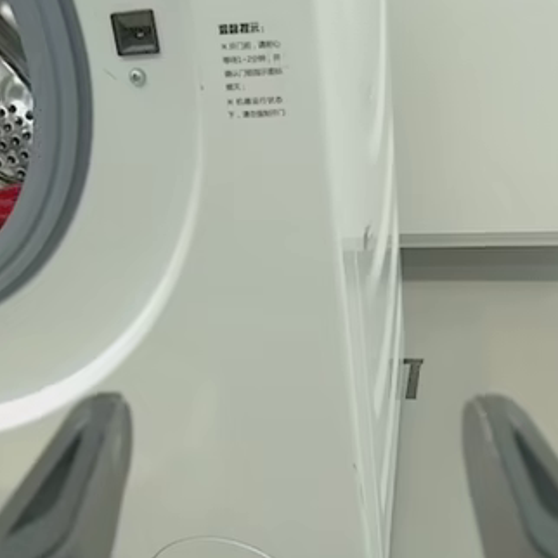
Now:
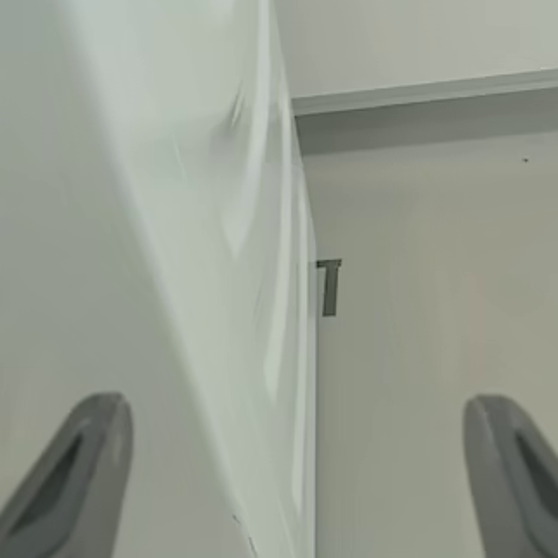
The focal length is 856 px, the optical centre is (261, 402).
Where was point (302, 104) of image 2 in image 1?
[410, 237]
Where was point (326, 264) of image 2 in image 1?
[411, 361]
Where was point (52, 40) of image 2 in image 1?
[318, 159]
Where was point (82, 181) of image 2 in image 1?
[314, 235]
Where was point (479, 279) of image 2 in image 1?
[536, 383]
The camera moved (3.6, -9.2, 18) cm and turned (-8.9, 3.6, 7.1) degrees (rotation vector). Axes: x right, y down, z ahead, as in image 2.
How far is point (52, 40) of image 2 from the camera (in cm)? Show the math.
Match in image 1: (318, 159)
Lens distortion: small
Corrected for the turn = (318, 159) rotated by (8.9, -3.6, -7.1) degrees = (225, 6)
Disparity in x = 225 - 52 = 173 px
Pixels from centre = 225 - 261 = -36 px
Depth = (focal length * move right - pixels from centre * move ahead) / disparity = (856 * 3.6 - (-36) * 18) / 173 = (3081.6 - (-648)) / 173 = 3729.6 / 173 = 21.6 cm
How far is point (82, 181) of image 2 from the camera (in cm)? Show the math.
Match in image 1: (314, 235)
Lens distortion: small
Corrected for the turn = (314, 235) rotated by (8.9, -3.6, -7.1) degrees = (231, 90)
Disparity in x = 231 - 82 = 149 px
Pixels from centre = 231 - 261 = -30 px
Depth = (focal length * move right - pixels from centre * move ahead) / disparity = (856 * 3.6 - (-30) * 18) / 149 = (3081.6 - (-540)) / 149 = 3621.6 / 149 = 24.3 cm
